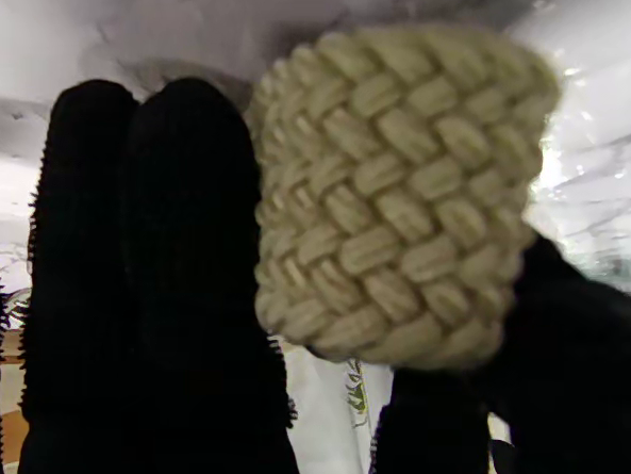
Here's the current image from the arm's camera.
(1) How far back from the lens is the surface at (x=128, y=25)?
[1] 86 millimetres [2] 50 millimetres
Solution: 1
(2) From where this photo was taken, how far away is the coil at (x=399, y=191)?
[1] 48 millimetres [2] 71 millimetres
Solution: 2
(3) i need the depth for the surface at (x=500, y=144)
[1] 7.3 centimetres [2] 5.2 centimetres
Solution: 1
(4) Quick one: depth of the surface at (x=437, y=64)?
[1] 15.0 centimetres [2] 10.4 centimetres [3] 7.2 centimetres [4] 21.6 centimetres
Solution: 3
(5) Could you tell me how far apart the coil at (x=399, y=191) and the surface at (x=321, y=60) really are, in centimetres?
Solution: 1.9 centimetres
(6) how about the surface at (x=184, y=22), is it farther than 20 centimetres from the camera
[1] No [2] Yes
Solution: 1
